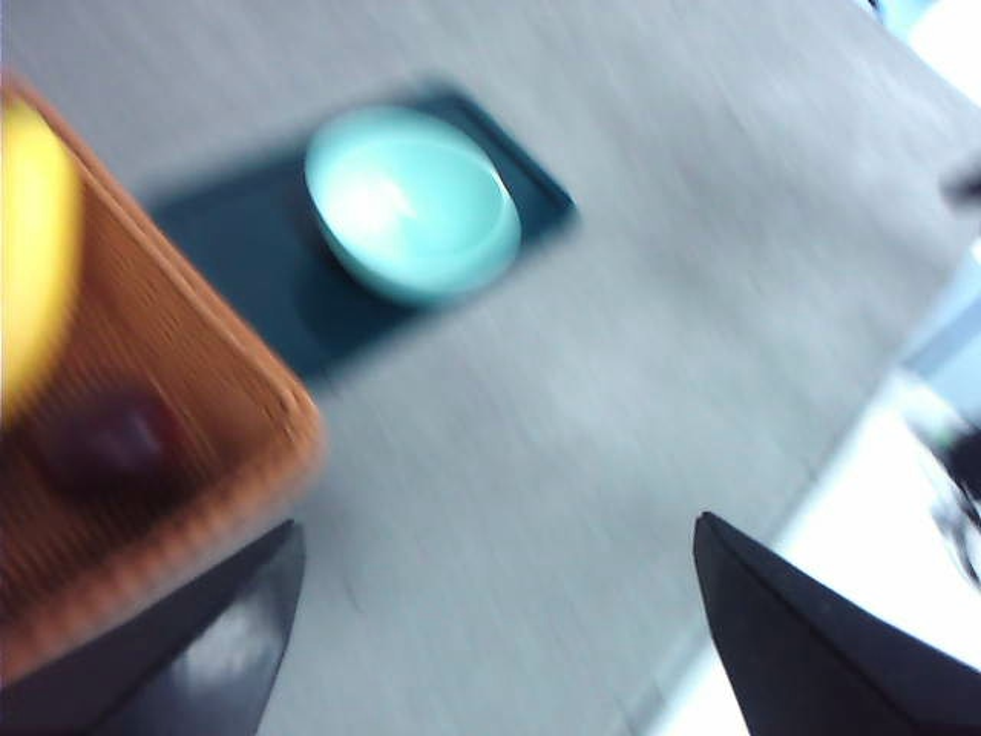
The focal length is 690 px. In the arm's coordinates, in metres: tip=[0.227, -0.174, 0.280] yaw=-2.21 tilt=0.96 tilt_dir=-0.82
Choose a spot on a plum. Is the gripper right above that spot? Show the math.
Plum: pixel (108, 445)
Going straight down, the gripper lands at: (375, 719)
Gap right in the image ≈ -0.128 m
Gap up in the image ≈ 0.094 m
Image right, in the arm's axes = (cos(yaw), sin(yaw)) = (cos(-2.21), sin(-2.21)) = (-0.597, -0.803)
Image up, in the arm's axes = (-sin(yaw), cos(yaw)) = (0.803, -0.597)
Move = gap right × image right + gap up × image up = -0.128 × (-0.597, -0.803) + 0.094 × (0.803, -0.597) = (0.152, 0.047) m
Goal = tip + move = (0.227, -0.174) + (0.152, 0.047) = (0.379, -0.127) m
Distance to move = √(0.152² + 0.047²) = 0.159 m
Lined up (within 0.02 m)? 0.159 ≥ 0.02, so no
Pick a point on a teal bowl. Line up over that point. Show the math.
Teal bowl: pixel (411, 204)
Going straight down, the gripper lands at: (375, 719)
Gap right in the image ≈ -0.006 m, ignoring height (the point only appears right of the landing spot because of the viewpoint)
Gap up in the image ≈ 0.310 m
Image right, in the arm's axes = (cos(yaw), sin(yaw)) = (cos(-2.21), sin(-2.21)) = (-0.597, -0.803)
Image up, in the arm's axes = (-sin(yaw), cos(yaw)) = (0.803, -0.597)
Move = gap right × image right + gap up × image up = -0.006 × (-0.597, -0.803) + 0.310 × (0.803, -0.597) = (0.253, -0.180) m
Goal = tip + move = (0.227, -0.174) + (0.253, -0.180) = (0.480, -0.354) m
Distance to move = √(0.253² + (-0.180)²) = 0.310 m
Lined up to begin with (within 0.02 m)? 0.310 ≥ 0.02, so no
